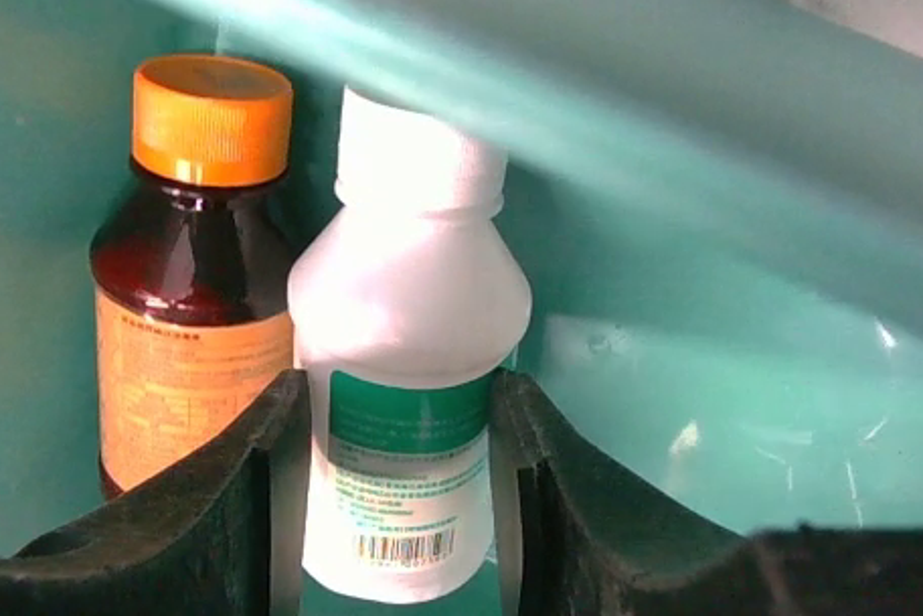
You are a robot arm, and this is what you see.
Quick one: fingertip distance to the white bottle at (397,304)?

0.8in.

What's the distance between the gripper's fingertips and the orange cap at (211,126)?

The orange cap at (211,126) is 2.3in away.

